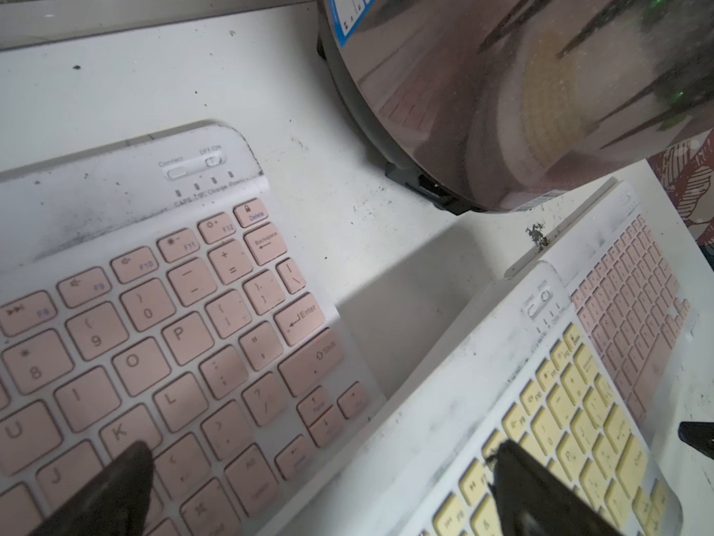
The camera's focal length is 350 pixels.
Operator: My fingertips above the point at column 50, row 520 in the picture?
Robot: yes
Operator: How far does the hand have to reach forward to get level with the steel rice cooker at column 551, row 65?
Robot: 7.3 cm
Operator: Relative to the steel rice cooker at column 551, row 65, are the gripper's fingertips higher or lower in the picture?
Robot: lower
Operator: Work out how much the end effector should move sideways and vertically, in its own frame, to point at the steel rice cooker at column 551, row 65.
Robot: right 8.0 cm, then up 9.1 cm
